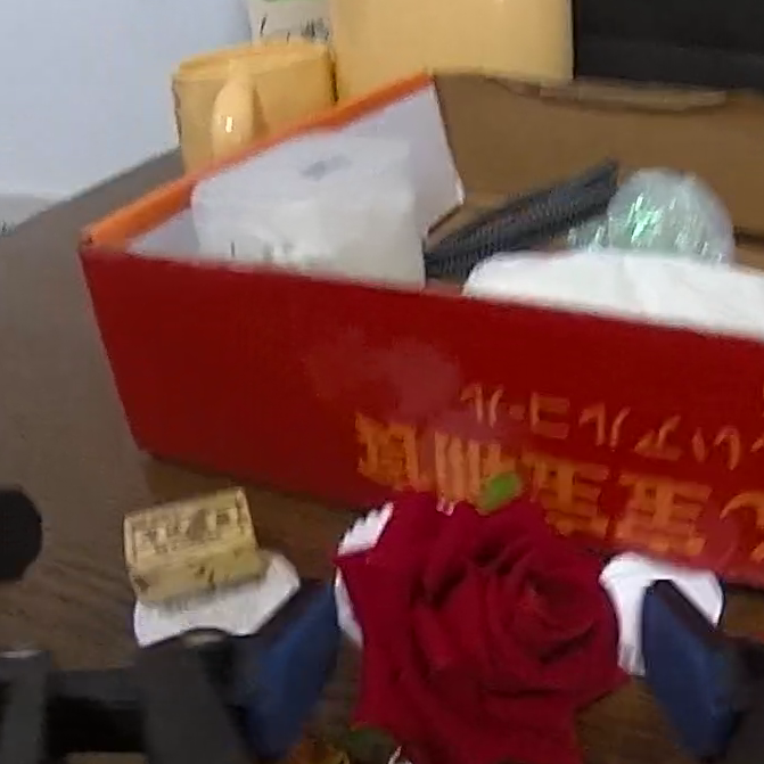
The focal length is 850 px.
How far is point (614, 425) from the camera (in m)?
0.17
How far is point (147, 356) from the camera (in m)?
0.22
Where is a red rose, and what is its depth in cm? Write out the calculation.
Location: (486, 621)
Edge pixels: (362, 658), (618, 628)
Span in the image = √((618 - 362)² + (658 - 628)²) = 258 px
True span ≈ 4.7 cm
Distance = focal length · true span / span in the image = 850 · 4.7 / 258 = 15.5 cm
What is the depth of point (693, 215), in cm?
27.9
